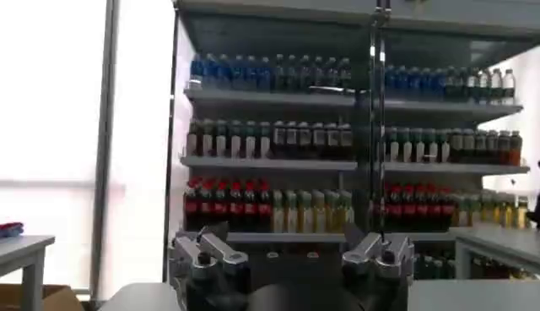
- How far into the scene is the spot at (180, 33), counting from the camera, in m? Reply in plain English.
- About 1.3 m.
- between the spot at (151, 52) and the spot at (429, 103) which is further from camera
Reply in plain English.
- Looks like the spot at (151, 52).
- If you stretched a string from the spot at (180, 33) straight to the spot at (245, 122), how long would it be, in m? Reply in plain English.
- Close to 0.5 m.
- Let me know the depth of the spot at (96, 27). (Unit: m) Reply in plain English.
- Depth: 2.0 m.
